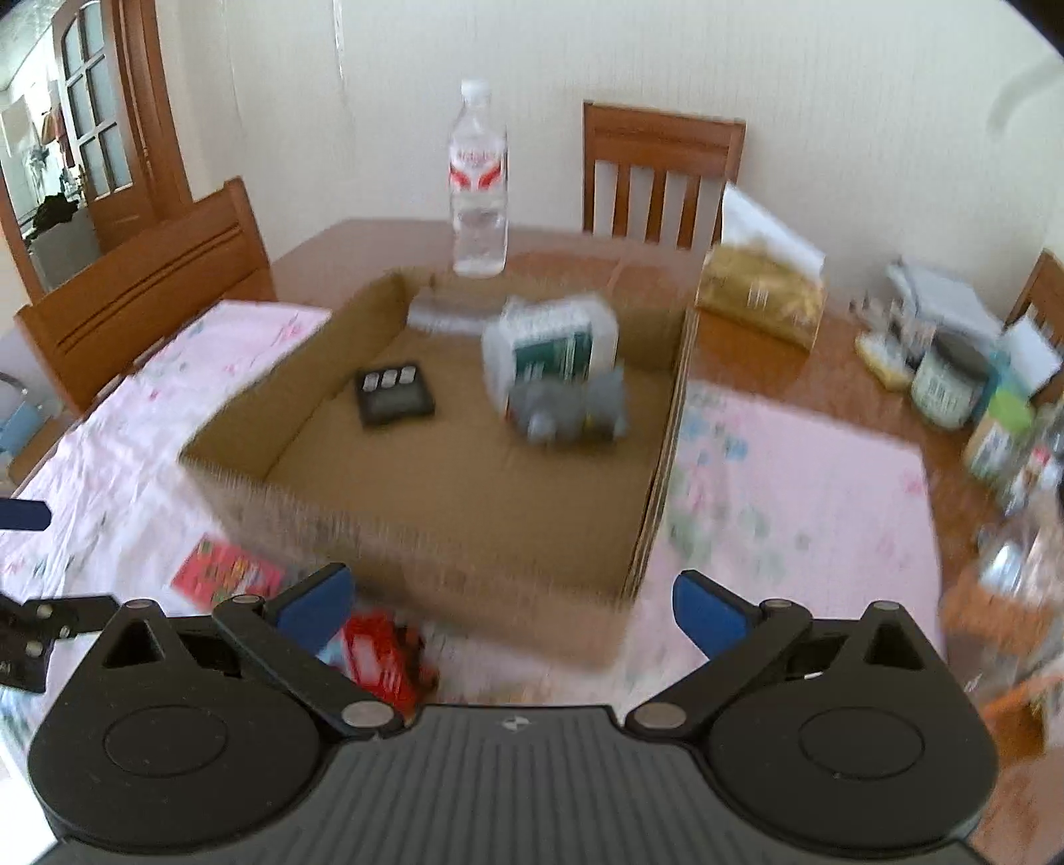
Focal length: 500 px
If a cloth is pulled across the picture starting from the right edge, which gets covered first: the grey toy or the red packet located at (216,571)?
the grey toy
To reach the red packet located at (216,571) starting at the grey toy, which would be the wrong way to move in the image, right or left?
right
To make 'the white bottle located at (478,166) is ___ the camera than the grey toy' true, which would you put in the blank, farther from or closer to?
farther from
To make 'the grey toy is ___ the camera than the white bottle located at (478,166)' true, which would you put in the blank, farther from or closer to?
closer to
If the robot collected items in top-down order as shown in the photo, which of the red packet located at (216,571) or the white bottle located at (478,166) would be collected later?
the red packet
